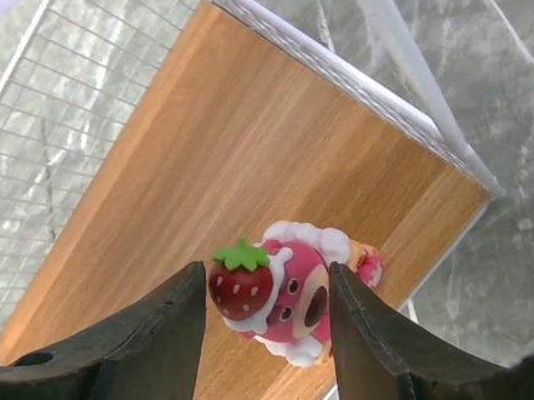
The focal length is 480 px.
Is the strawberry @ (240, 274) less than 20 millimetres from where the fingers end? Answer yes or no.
yes
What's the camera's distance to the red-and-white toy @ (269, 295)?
149 millimetres.
